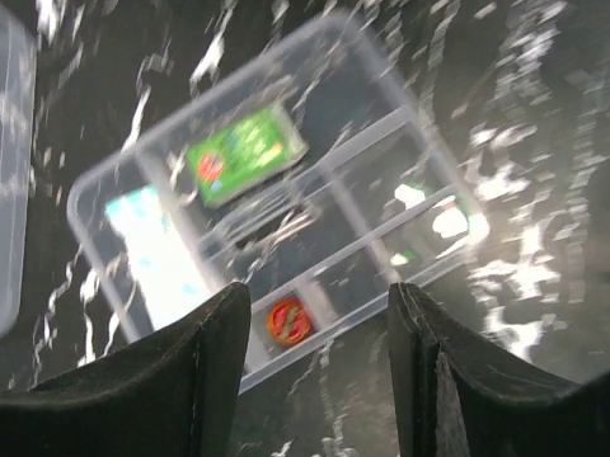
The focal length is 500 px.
[INFO] greater camera distance (the point at column 463, row 408, the point at column 599, row 4): the point at column 599, row 4
[INFO] the green packet at pixel column 243, row 152 z distance from camera: 28 centimetres
[INFO] range the green packet at pixel column 243, row 152 to the point at column 281, row 139: 2 centimetres
[INFO] the point at column 233, row 112 depth from viewpoint: 31 centimetres
[INFO] the point at column 281, row 139 z-depth: 28 centimetres
[INFO] larger camera distance the point at column 60, row 6 or the point at column 264, row 344: the point at column 60, row 6
[INFO] the point at column 264, row 344 → the point at column 74, row 111 length: 20 centimetres
